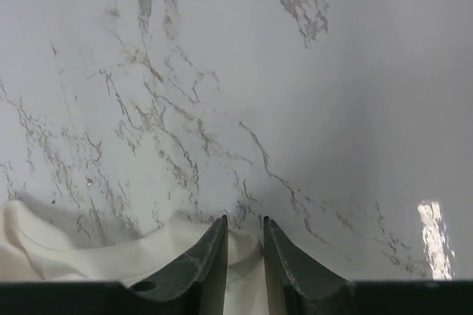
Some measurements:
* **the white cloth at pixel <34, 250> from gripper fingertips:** 15.8 cm
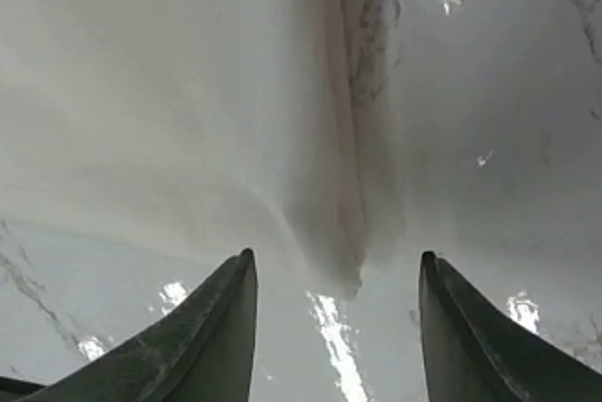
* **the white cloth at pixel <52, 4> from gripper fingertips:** 8.8 cm
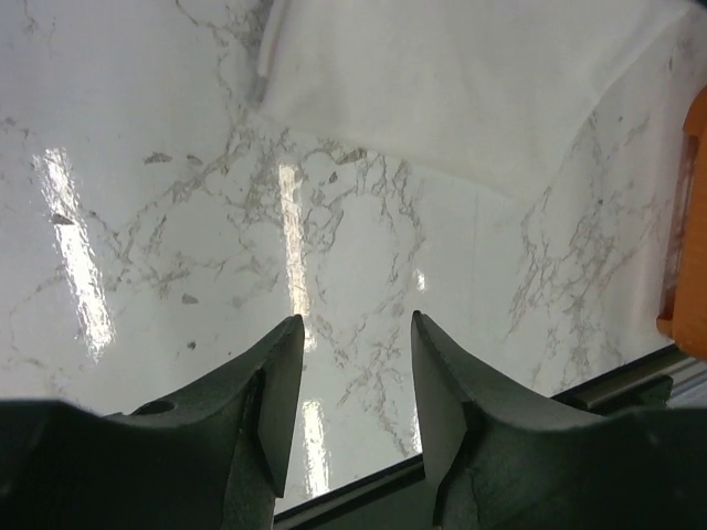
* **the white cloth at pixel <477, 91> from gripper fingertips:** 25.9 cm
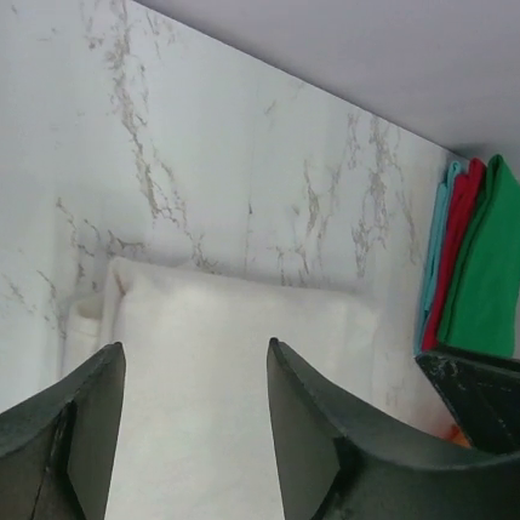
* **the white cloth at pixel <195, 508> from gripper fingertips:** 19.6 cm
